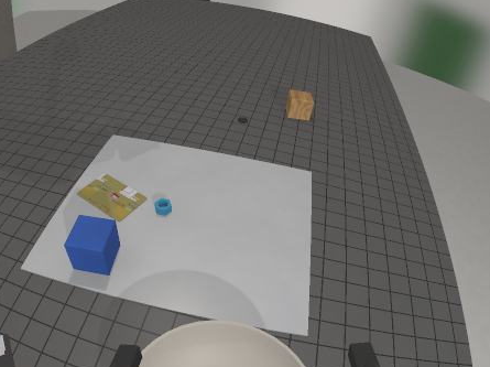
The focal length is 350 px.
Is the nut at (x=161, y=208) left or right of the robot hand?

left

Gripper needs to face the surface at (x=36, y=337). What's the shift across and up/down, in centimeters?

left: 21.4 cm / down: 10.2 cm

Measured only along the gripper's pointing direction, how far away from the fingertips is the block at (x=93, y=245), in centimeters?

17.6 cm

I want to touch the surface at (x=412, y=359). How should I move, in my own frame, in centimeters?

right: 17.2 cm / down: 15.8 cm / forward: 14.5 cm

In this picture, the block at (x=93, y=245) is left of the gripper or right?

left

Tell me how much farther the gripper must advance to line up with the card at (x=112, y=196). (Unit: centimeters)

29.8 cm

